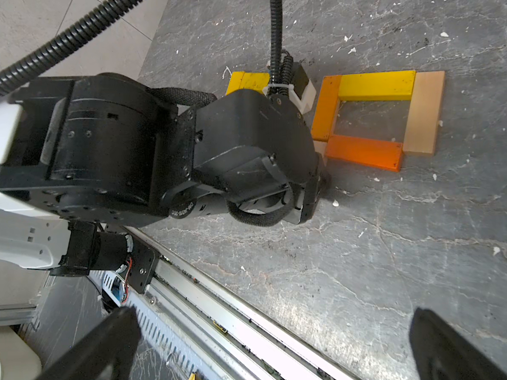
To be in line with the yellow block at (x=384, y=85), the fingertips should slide 5.0 in to the right.
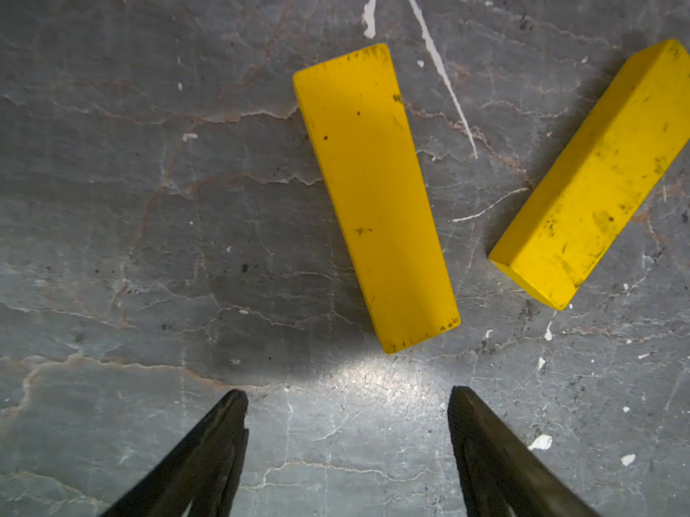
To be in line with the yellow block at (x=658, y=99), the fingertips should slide 4.2 in to the right.
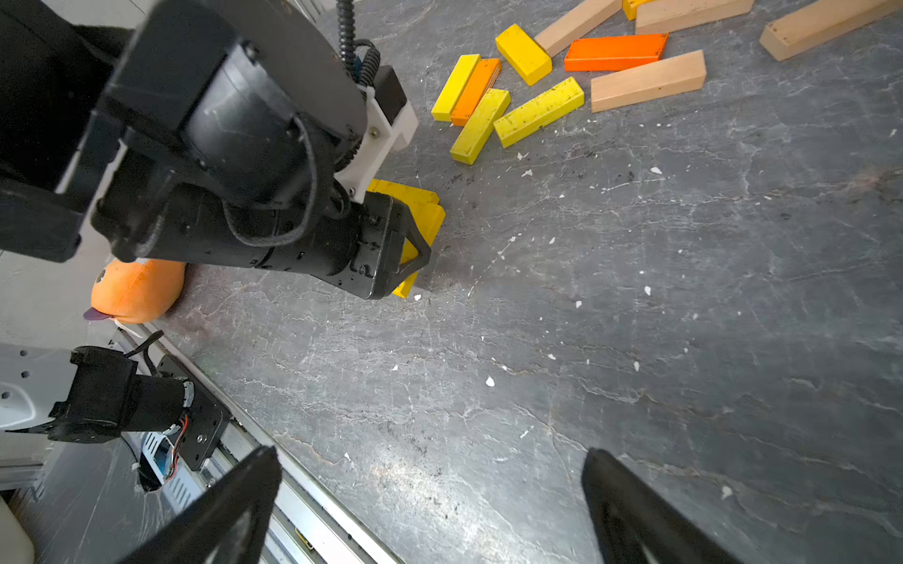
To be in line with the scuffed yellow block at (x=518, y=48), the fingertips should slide 3.9 in to the right.
